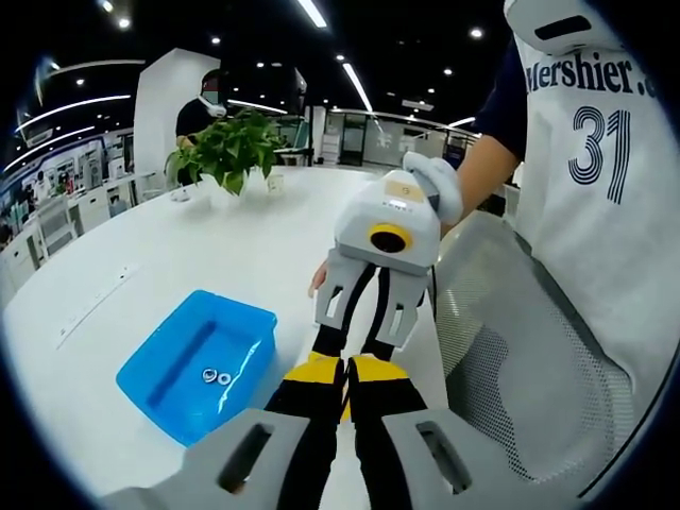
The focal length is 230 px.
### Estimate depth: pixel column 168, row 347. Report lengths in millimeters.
181 millimeters.

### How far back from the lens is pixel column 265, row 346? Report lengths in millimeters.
210 millimeters.

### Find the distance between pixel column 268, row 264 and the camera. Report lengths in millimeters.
410 millimeters.

